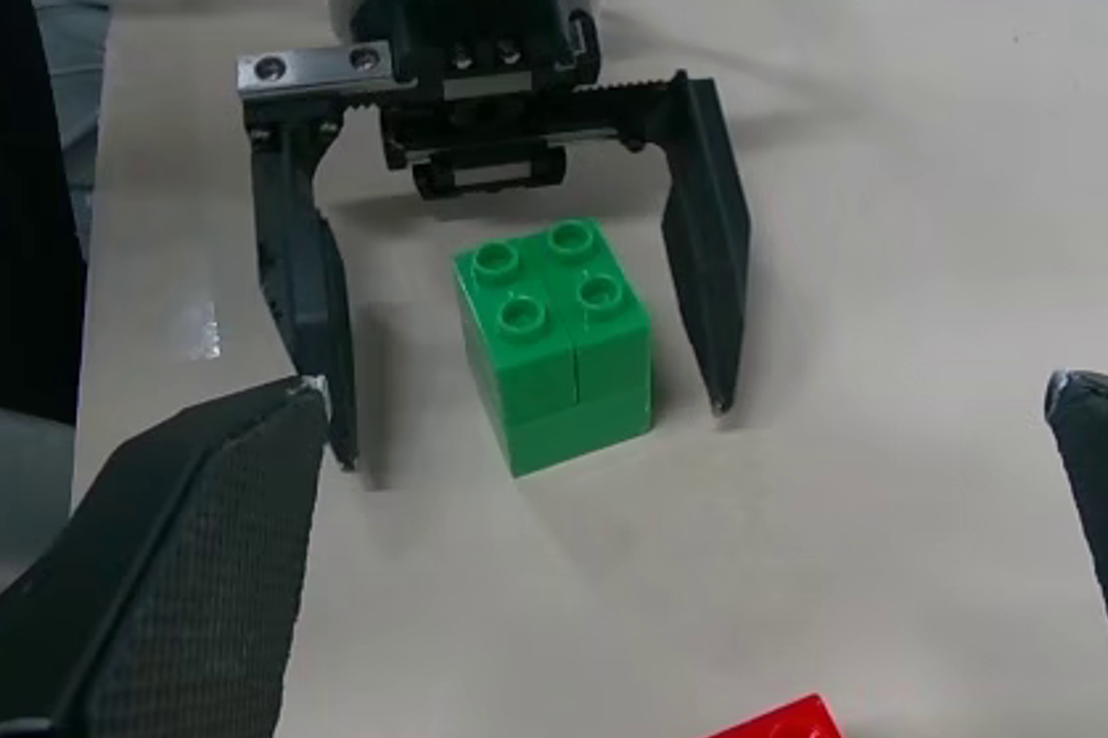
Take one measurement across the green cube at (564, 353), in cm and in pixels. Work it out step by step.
Real size ≈ 4.5 cm
Opposite edges: (526, 236), (596, 447)
Apparent size = sqrt((596 - 526)^2 + (447 - 236)^2) = 222 px
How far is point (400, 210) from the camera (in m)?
0.260
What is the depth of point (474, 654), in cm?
18.6
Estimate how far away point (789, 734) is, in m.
0.143
